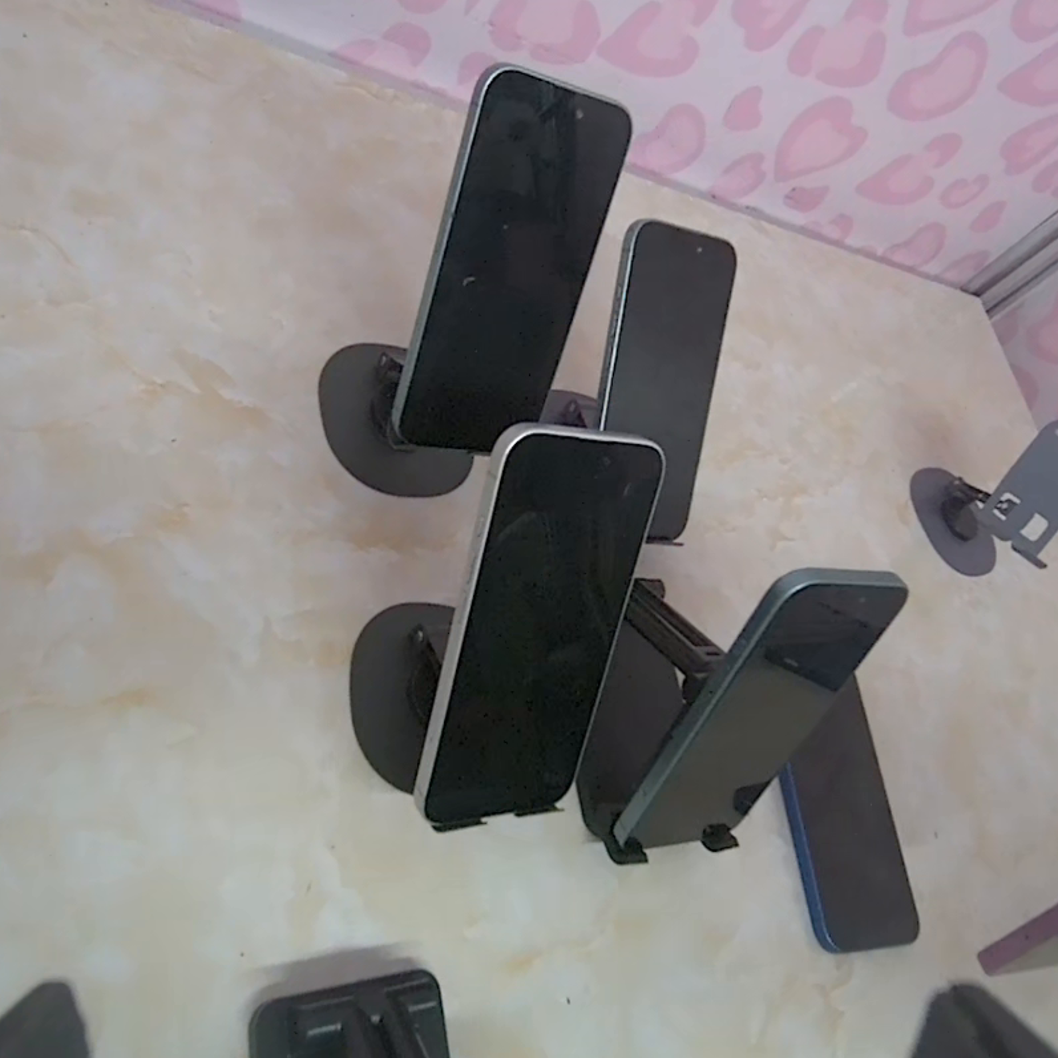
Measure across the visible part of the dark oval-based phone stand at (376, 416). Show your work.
Actual size ≈ 8.3 cm
Endpoints: (333, 353), (430, 496)
Size in pixels = √((430 − 333)² + (496 − 353)²) = 173 px
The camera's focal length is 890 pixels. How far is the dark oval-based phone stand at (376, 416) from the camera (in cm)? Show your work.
Distance = focal length × actual size / size in pixels = 890 × 8.3 / 173 = 42.7 cm
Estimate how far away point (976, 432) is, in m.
0.743
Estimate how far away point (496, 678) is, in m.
0.321
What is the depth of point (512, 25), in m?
0.577
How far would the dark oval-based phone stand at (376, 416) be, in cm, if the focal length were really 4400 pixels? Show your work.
Distance = focal length × actual size / size in pixels = 4400 × 8.3 / 173 = 211.1 cm
